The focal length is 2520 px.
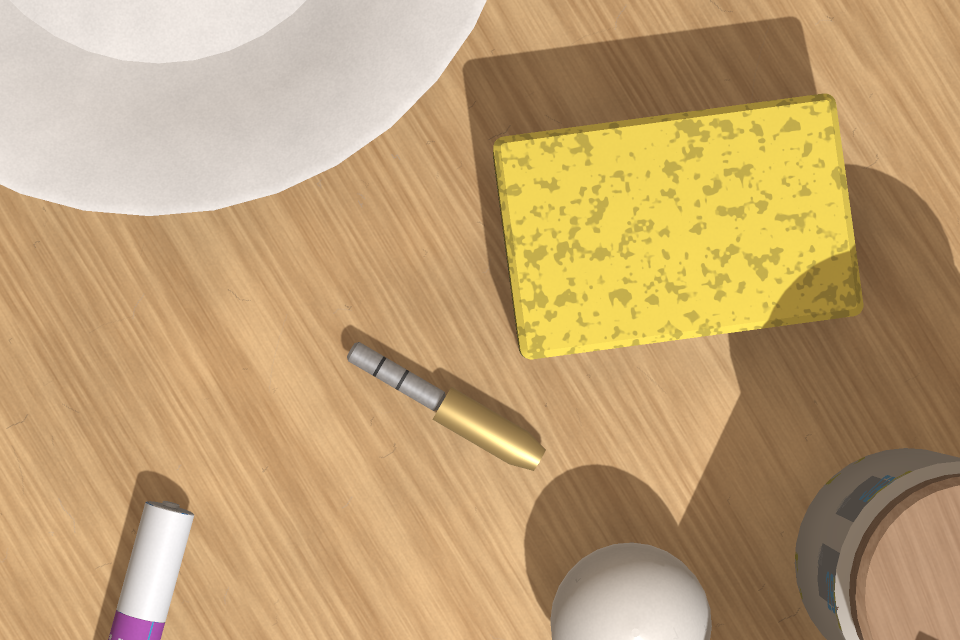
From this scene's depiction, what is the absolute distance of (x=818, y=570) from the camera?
0.665 metres

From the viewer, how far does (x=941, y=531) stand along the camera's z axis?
61.3cm

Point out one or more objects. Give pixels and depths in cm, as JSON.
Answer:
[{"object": "battery", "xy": [152, 572], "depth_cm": 70.7}]

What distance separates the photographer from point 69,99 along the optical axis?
0.712 meters

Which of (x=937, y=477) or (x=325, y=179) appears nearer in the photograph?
(x=937, y=477)

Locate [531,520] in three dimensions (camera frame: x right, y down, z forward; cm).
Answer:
(1.5, 5.7, 72.1)

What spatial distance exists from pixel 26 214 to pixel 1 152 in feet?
0.089

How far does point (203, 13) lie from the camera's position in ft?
2.357

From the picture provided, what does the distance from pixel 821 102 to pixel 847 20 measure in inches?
1.70

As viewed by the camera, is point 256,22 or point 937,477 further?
point 256,22

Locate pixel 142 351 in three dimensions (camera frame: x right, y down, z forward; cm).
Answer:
(-9.7, 0.9, 72.1)

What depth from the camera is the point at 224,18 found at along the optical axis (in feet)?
2.357

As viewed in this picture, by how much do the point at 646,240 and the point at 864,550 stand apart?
0.387 ft

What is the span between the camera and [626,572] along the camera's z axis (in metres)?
0.683

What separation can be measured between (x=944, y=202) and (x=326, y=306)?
0.589 ft

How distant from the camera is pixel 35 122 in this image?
0.707m

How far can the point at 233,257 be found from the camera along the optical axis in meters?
0.722
